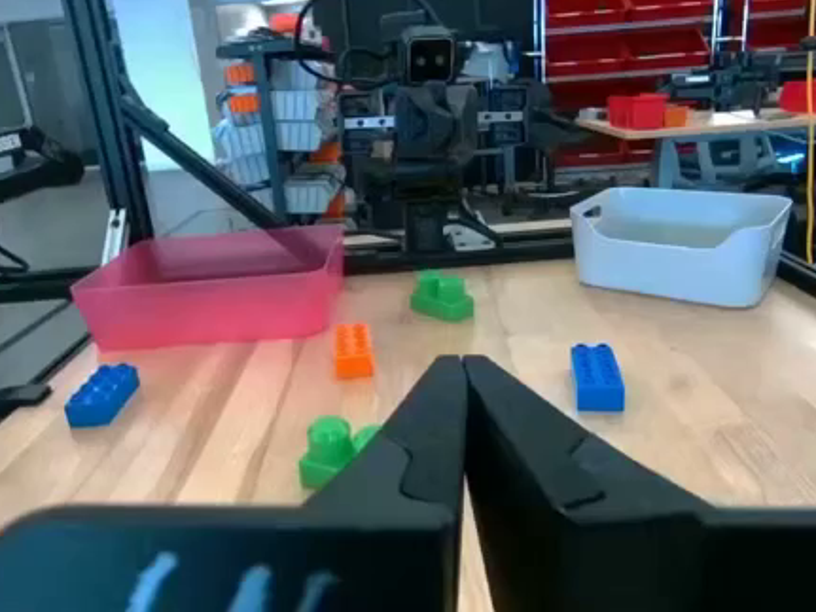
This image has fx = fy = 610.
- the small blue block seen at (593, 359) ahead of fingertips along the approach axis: 31.2 centimeters.
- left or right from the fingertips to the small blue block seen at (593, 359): Right.
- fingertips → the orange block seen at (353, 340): 42.4 centimeters.
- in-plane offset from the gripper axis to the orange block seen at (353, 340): Left: 5.2 centimeters / down: 18.4 centimeters.
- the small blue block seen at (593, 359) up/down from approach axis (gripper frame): Down: 16.6 centimeters.
